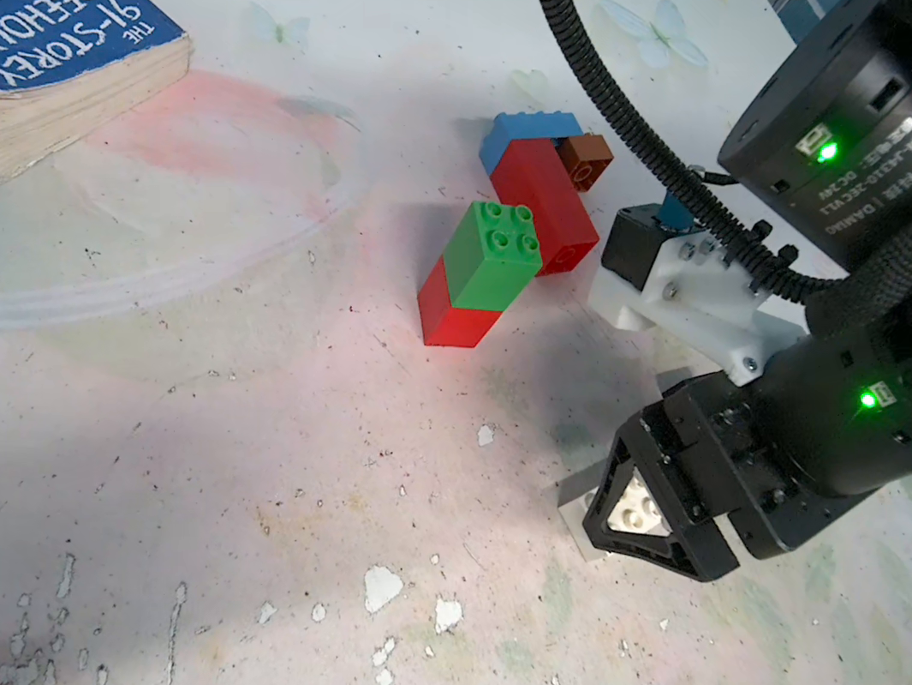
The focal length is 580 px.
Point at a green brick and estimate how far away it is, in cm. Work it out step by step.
Position in the image: (495, 258)
Endpoints: (444, 252), (541, 261)
Apparent size = sqrt((541 - 444)**2 + (261 - 252)**2) = 97 px
True size ~ 4.9 cm
Depth = focal length * true size / apparent size = 580 * 4.9 / 97 = 29.3 cm
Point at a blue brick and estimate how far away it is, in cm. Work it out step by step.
Position in the image: (512, 126)
Endpoints: (479, 151), (565, 112)
Apparent size = sqrt((565 - 479)**2 + (151 - 112)**2) = 94 px
True size ~ 6.5 cm
Depth = focal length * true size / apparent size = 580 * 6.5 / 94 = 40.1 cm
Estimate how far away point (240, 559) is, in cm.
25.9
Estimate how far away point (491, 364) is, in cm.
34.0
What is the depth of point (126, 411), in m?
0.27
